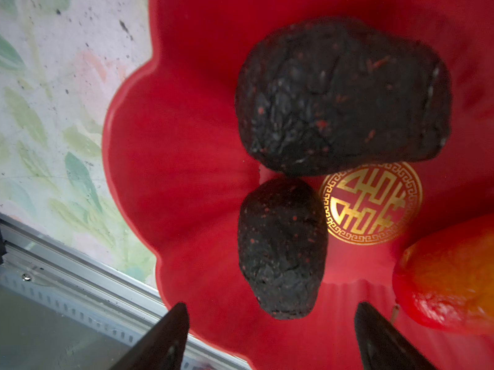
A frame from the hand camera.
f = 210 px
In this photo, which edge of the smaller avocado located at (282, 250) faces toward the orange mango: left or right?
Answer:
right
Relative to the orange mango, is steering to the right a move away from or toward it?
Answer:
toward
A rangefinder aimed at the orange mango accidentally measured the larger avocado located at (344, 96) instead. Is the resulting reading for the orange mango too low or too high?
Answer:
too low
